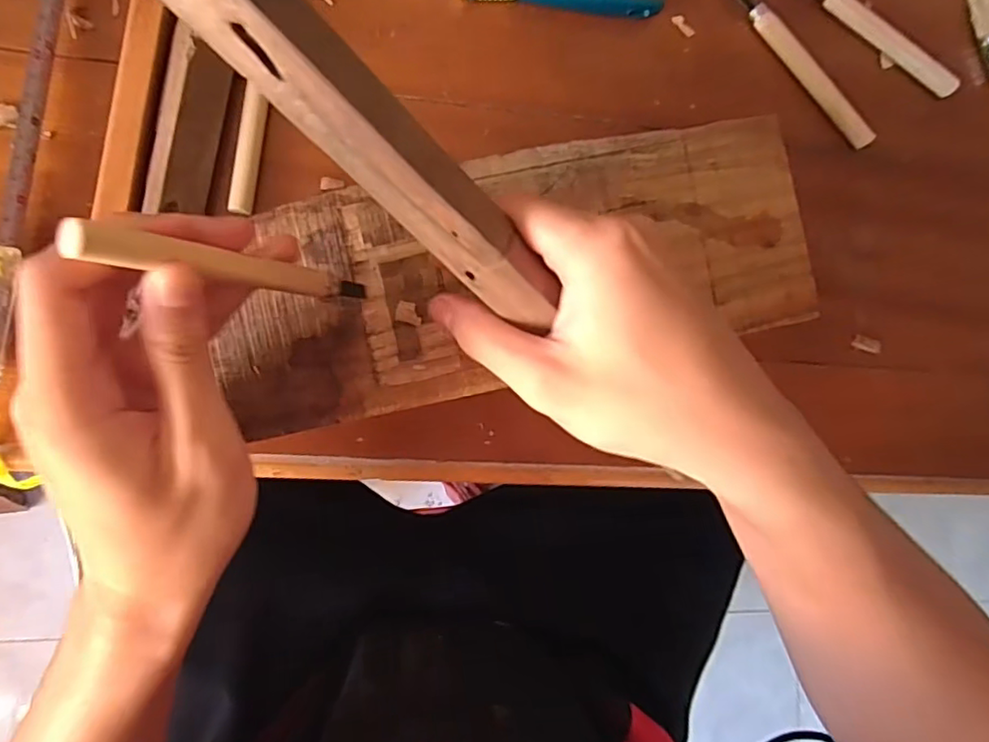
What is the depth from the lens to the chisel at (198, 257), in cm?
21.1
